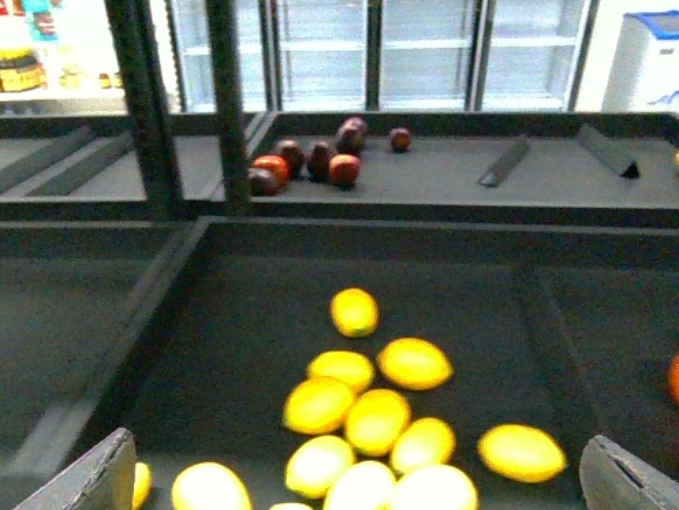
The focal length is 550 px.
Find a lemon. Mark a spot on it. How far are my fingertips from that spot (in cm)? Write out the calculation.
Where the fingertips would meet: at (355, 453), depth: about 10.0 cm
Lemon: at (521, 453), depth: about 55.5 cm
Ahead = object depth - fingertip depth = 55.5 - 10.0 = 45.5 cm
Right of the fingertips: about 20.5 cm
Down from the fingertips: about 10.3 cm
Distance = sqrt(ahead^2 + right^2 + down^2) = sqrt(45.5^2 + 20.5^2 + 10.3^2) = 51.0 cm
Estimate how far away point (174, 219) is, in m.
0.965
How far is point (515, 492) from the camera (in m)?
0.545
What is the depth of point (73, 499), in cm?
7.8
